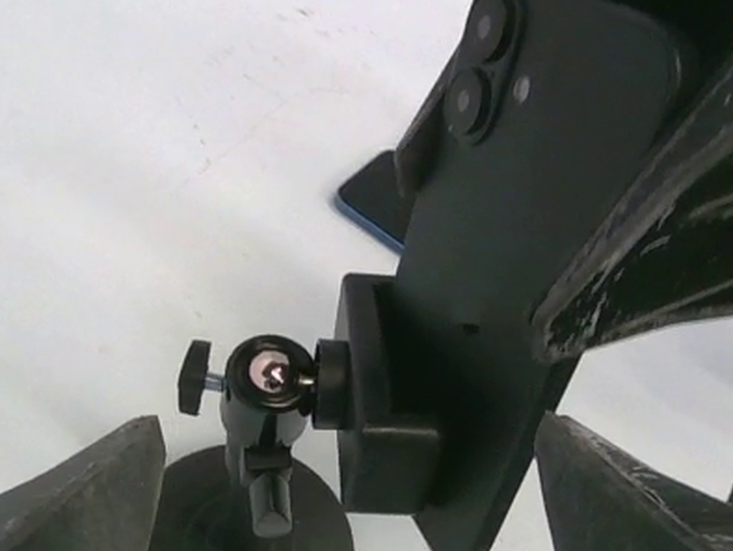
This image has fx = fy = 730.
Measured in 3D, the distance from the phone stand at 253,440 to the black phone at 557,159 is 12.9 centimetres.
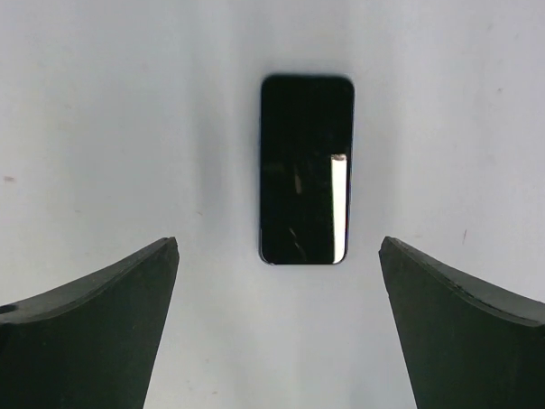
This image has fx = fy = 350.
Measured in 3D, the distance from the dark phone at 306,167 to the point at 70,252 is 19.3 centimetres.
